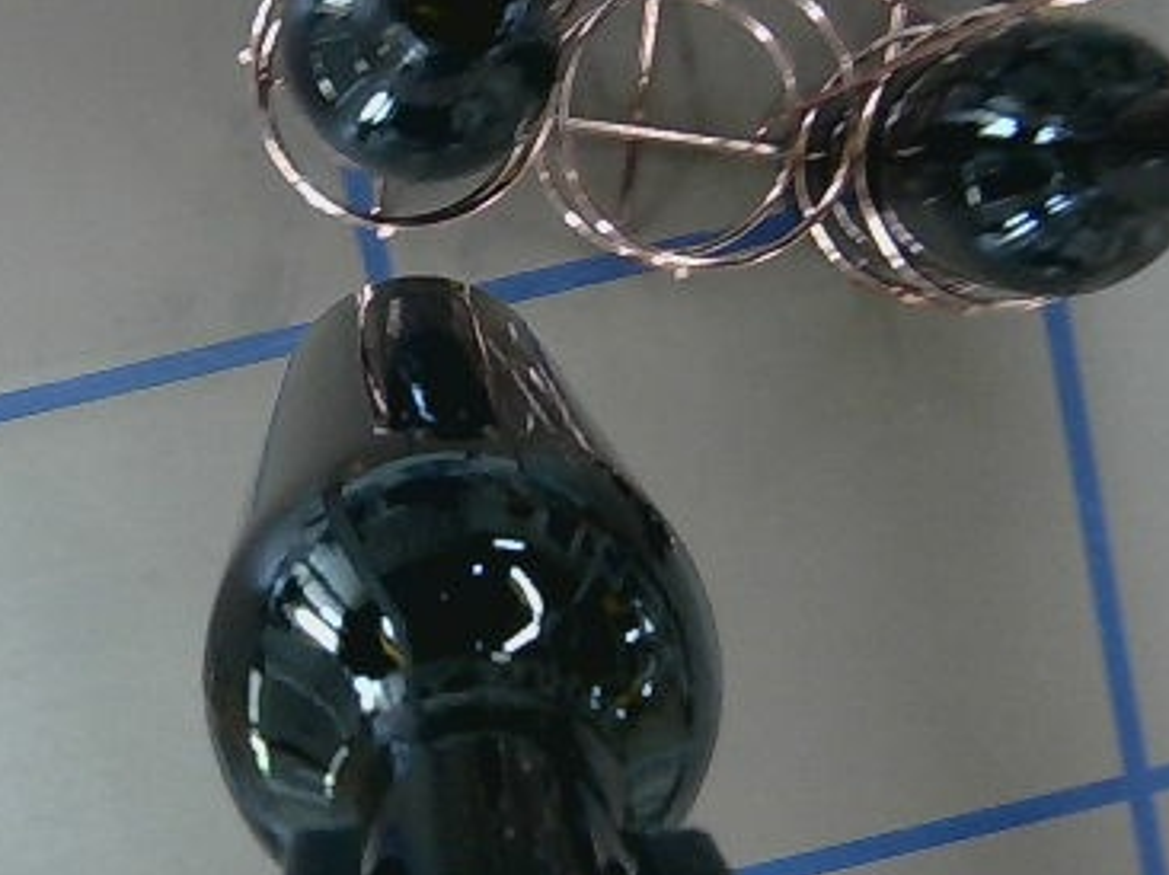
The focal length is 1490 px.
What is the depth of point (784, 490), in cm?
54.5
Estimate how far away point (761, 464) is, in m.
0.543
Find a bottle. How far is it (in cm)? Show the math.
Pixel: (1036, 164)
Edge pixels: (1056, 20), (1144, 266)
Span in pixels = sqrt((1144 - 1056)**2 + (266 - 20)**2) = 261 px
Physical span ~ 6.4 cm
Depth = focal length * physical span / span in pixels = 1490 * 6.4 / 261 = 36.5 cm
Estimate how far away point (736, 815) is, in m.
0.559
